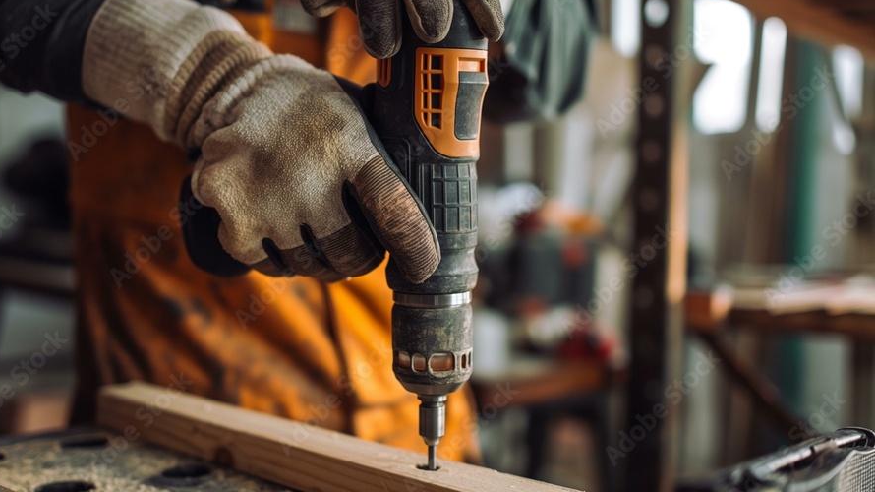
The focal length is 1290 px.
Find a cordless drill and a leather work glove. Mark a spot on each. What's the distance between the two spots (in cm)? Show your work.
Cordless drill: at (440, 180), depth ≈ 66.1 cm
Leather work glove: at (260, 140), depth ≈ 67.4 cm
Difference across the image ≈ 9.6 cm
Depth difference = 67.4 - 66.1 = 1.3 cm
Straight-line distance = sqrt(difference across the image^2 + depth difference^2) = sqrt(9.6^2 + 1.3^2) = 9.7 cm
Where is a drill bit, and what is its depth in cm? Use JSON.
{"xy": [432, 425], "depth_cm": 69.0}
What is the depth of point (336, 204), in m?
0.673
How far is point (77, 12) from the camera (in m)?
0.738
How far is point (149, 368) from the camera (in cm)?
87.7
